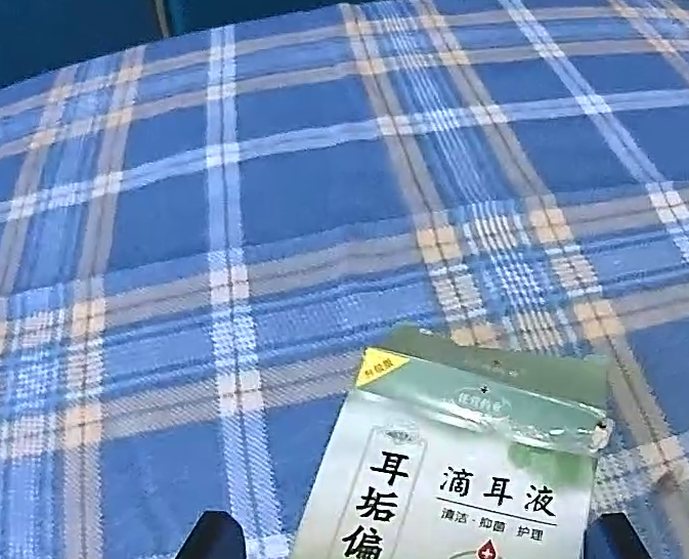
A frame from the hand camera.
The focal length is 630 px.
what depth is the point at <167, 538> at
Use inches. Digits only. 5.6
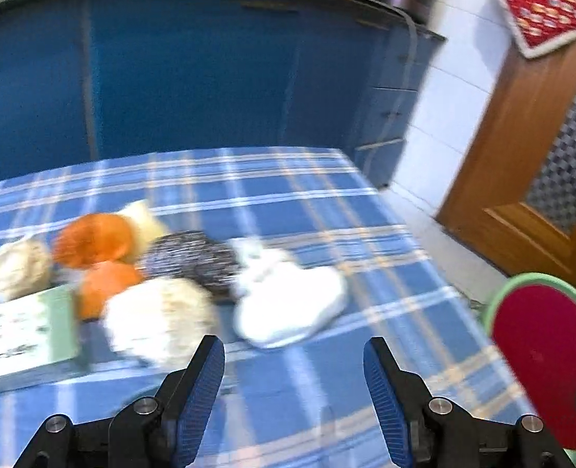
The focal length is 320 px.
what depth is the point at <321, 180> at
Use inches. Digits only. 14.4
